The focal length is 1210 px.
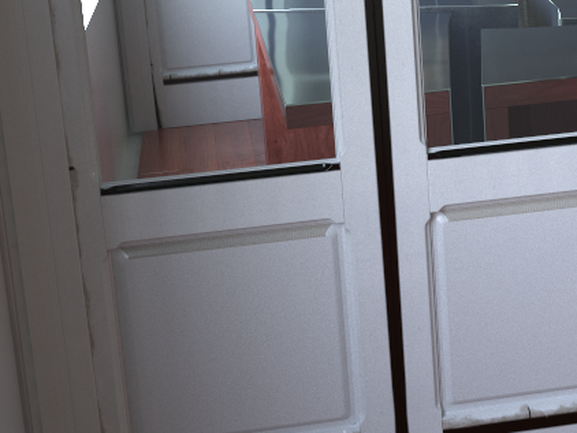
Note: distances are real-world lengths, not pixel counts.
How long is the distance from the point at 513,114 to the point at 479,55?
123 mm

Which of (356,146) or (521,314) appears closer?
(356,146)

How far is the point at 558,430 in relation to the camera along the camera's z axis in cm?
226

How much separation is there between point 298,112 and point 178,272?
0.34m

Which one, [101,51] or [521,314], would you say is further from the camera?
[521,314]

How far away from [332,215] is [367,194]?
0.22ft

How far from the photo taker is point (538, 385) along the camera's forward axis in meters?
2.24

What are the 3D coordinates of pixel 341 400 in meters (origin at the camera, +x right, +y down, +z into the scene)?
(0.10, 0.32, 2.21)

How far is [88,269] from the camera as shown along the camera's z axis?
2.08 metres

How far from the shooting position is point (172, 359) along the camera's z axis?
216cm

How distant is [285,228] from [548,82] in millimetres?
519

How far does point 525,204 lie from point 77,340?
800mm

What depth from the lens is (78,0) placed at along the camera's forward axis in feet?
6.37

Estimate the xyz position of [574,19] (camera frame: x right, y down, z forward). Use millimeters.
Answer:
(489, -333, 2022)

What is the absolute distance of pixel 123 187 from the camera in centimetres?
204

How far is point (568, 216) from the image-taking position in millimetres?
2135

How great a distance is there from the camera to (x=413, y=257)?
2.12 m

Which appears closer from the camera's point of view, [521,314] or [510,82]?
[510,82]

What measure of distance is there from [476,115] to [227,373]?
62 centimetres

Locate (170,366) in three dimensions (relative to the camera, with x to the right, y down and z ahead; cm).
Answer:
(-20, 25, 216)

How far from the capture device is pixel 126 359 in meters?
2.16
